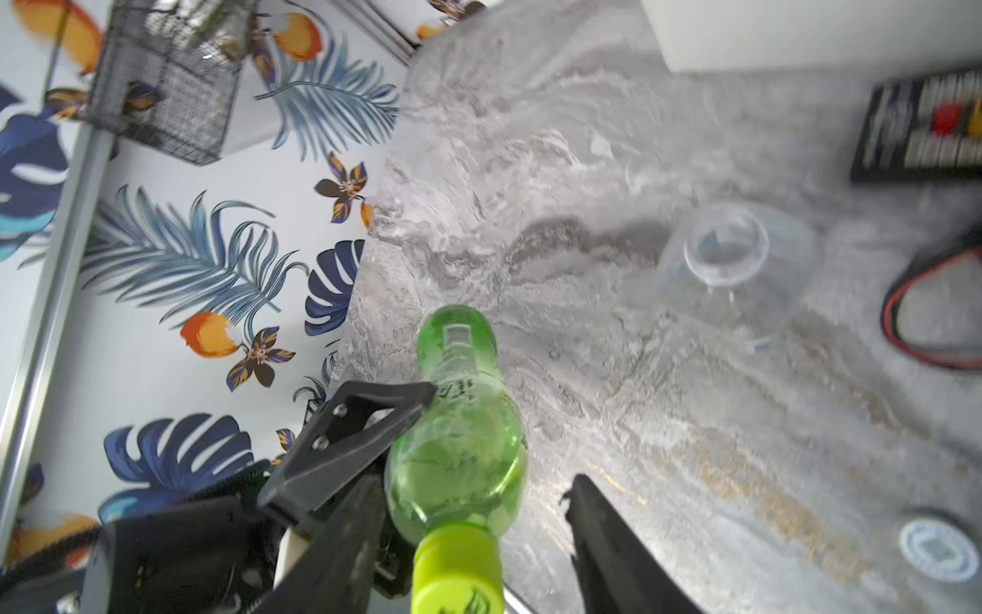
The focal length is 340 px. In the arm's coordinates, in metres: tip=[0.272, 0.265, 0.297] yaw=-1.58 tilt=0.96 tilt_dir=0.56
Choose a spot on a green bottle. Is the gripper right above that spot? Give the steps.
Green bottle: pixel (462, 431)
Going straight down, the gripper lands at: (671, 442)
Gap right in the image: about -0.037 m
Gap up in the image: about 0.015 m
Image right, in the arm's axes = (cos(yaw), sin(yaw)) = (cos(-1.58), sin(-1.58)) = (-0.009, -1.000)
Image up, in the arm's axes = (-sin(yaw), cos(yaw)) = (1.000, -0.009)
Move = gap right * image right + gap up * image up = -0.037 * (-0.009, -1.000) + 0.015 * (1.000, -0.009) = (0.015, 0.037) m
New position = tip + move = (0.272, 0.265) + (0.015, 0.037) = (0.287, 0.302) m
Distance to move = sqrt(0.015^2 + 0.037^2) = 0.040 m
Lined up (within 0.02 m)? 0.040 >= 0.02, so no
